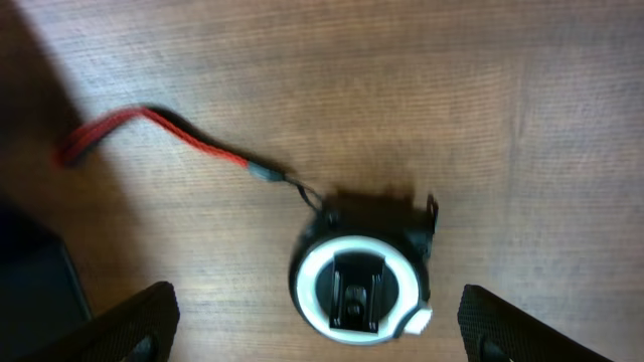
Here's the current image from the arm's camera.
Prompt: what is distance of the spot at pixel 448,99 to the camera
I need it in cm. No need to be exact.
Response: 13 cm

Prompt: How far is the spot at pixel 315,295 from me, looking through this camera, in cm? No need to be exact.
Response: 12 cm

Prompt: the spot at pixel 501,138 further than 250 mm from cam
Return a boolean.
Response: false

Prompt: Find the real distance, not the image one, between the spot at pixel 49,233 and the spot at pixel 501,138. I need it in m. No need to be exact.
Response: 0.23 m

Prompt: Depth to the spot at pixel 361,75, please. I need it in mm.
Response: 133 mm

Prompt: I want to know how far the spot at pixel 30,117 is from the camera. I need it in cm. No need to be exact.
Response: 16 cm

